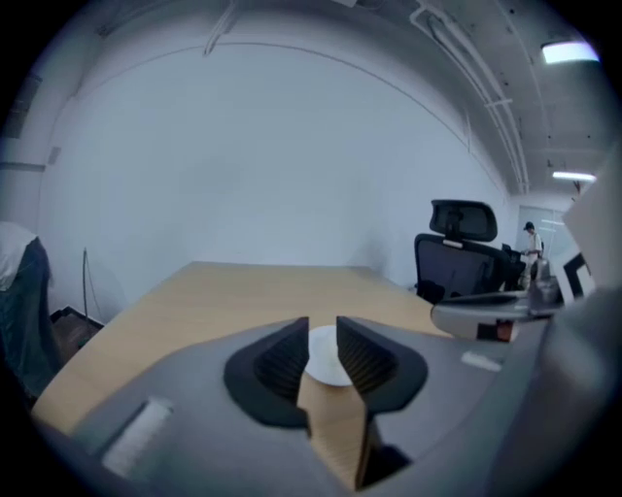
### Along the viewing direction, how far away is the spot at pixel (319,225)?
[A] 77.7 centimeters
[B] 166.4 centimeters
[A]

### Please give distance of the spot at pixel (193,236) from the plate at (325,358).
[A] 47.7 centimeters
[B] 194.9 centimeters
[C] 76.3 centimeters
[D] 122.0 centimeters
[C]

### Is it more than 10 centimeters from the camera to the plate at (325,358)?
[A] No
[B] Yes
[B]

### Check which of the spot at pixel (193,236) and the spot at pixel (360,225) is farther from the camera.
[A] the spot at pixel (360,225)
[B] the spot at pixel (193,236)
[A]

